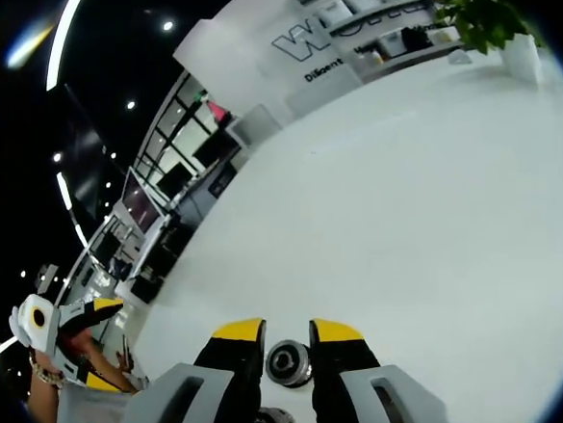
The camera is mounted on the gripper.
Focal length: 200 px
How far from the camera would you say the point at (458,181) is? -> About 15.9 centimeters
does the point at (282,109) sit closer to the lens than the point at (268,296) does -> No
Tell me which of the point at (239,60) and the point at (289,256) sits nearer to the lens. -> The point at (289,256)
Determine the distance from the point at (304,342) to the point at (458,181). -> About 23.2 centimeters
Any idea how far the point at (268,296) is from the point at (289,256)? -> About 5.9 centimeters
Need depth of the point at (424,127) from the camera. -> About 26.3 centimeters
